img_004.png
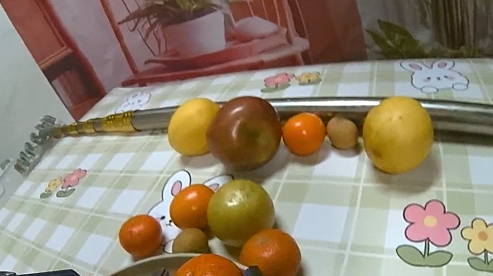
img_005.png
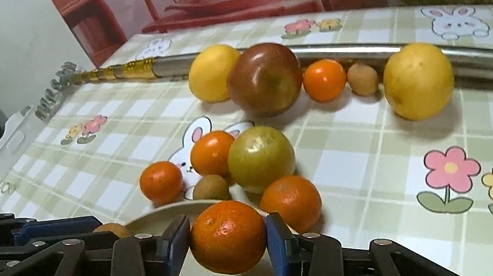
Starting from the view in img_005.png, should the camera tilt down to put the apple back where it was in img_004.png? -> No.
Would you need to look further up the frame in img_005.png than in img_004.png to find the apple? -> Yes.
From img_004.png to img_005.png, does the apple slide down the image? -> No.
